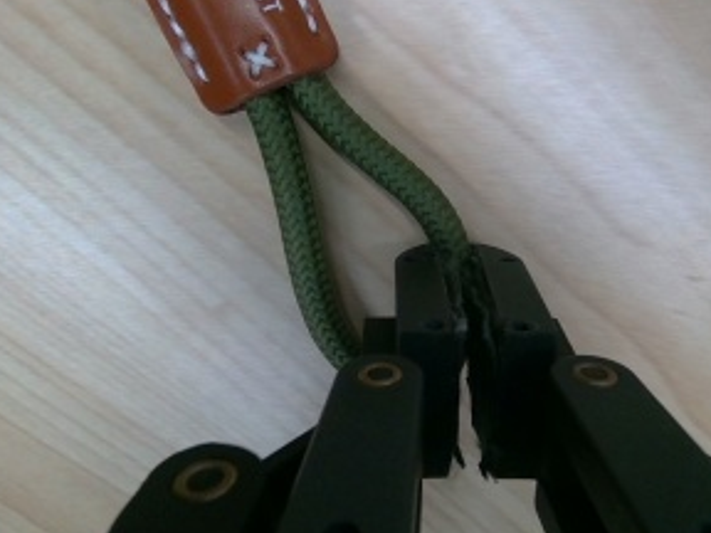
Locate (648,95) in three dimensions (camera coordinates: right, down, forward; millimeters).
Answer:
(54, -32, 94)

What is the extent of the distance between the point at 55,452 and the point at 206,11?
3.91 inches

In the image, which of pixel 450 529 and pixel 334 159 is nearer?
pixel 334 159

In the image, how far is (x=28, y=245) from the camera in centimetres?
11.1

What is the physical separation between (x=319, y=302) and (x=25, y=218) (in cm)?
5.9

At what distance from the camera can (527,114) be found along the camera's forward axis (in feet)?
0.318

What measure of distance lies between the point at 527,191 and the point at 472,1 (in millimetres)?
36

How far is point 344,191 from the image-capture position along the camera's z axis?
104mm

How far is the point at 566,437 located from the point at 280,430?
7.1cm

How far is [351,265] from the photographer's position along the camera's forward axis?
108 mm

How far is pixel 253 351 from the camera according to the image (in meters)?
0.115

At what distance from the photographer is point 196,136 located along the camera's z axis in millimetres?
103

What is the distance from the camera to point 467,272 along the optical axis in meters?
0.085

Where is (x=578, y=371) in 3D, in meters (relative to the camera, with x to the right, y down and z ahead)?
(0.030, 0.014, 0.070)

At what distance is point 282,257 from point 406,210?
2.6 cm

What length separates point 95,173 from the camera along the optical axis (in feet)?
0.349

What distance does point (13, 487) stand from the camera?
0.421 ft

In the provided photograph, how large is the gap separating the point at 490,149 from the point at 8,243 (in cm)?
9.5

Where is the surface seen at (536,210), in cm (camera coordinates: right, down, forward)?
(3.6, -1.1, 10.2)

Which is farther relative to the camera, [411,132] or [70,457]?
[70,457]

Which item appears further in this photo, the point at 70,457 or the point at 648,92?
the point at 70,457
